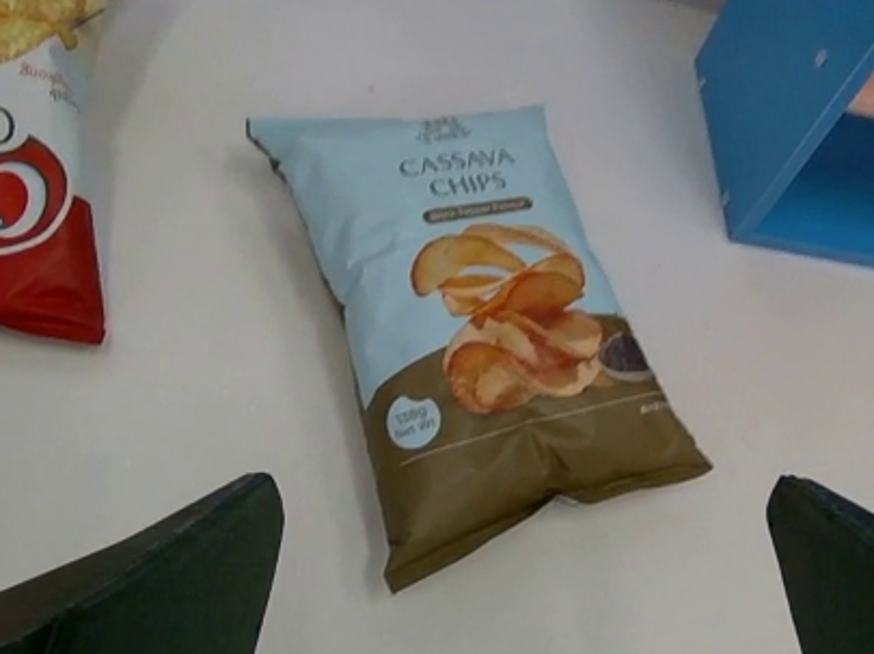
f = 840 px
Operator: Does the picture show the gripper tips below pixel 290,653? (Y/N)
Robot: N.
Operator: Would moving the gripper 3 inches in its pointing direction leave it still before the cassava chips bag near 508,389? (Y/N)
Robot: Y
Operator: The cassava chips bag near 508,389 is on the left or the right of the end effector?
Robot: That's left.
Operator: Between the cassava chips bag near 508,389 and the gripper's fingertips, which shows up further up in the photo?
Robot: The cassava chips bag near 508,389 is further up in the photo.
